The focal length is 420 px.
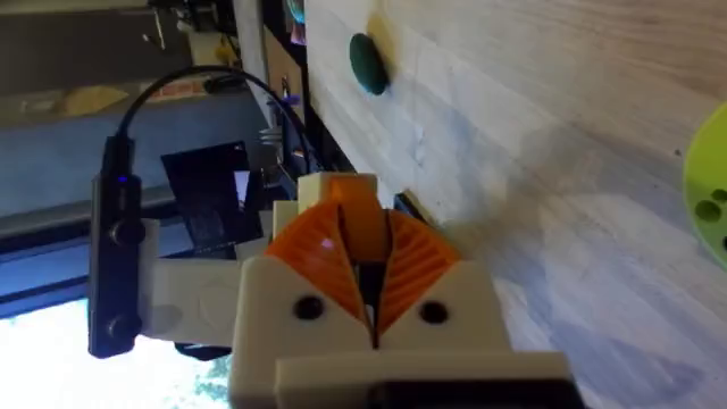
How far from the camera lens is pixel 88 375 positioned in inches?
86.12

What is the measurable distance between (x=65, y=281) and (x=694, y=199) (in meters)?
2.855

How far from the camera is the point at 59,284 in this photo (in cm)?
230.6

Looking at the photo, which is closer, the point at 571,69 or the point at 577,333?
the point at 571,69

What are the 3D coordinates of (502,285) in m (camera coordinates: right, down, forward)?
(0.118, 0.077, 0.367)

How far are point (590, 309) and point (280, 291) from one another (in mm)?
226

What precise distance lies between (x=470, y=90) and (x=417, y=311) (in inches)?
10.11

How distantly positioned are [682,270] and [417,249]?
150 millimetres

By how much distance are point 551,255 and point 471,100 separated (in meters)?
0.141

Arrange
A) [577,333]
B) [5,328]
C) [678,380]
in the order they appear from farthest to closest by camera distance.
[5,328] > [577,333] > [678,380]

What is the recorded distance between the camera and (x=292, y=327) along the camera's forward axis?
133mm

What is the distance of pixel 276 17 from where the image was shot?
1.839m

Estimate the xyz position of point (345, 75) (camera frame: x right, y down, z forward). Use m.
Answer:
(-0.035, -0.189, 0.639)

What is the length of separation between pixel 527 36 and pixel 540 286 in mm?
183

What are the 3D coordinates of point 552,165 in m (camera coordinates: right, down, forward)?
(0.125, -0.023, 0.281)

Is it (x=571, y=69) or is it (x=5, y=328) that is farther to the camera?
(x=5, y=328)

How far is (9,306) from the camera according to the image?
7.273ft

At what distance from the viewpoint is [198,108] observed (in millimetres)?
2569

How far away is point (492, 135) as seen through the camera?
0.334 metres

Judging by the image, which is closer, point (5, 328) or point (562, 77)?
point (562, 77)

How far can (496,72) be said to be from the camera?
1.029ft

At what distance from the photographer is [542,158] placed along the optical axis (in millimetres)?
288

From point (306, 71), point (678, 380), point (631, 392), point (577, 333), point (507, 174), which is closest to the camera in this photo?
point (678, 380)
